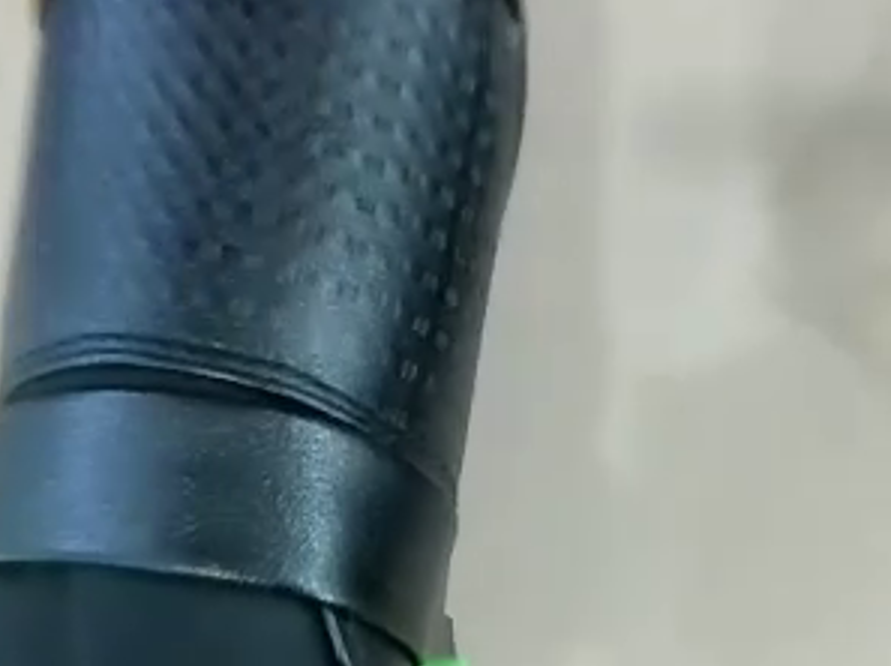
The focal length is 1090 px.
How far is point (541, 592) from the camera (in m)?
0.27
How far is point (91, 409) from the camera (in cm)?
12.0
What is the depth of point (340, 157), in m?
0.13
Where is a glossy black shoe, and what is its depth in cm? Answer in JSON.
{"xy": [202, 544], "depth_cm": 11.5}
